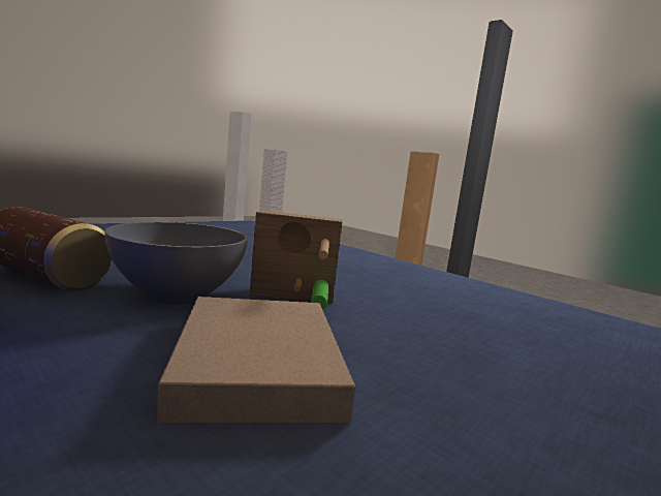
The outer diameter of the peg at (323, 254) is 0.8 centimetres.
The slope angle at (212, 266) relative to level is 71 degrees.
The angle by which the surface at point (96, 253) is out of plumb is 0 degrees.
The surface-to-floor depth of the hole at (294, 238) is 1.3 centimetres.
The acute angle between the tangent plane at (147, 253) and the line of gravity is 8 degrees.
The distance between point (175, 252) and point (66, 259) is 11.8 centimetres.
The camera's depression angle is 11 degrees.
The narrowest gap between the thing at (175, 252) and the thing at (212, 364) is 2.1 centimetres.
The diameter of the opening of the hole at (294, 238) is 3.5 centimetres.
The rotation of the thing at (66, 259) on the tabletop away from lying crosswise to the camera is 28 degrees.
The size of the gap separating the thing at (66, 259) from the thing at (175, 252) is 1.1 centimetres.
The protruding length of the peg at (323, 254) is 6.4 centimetres.
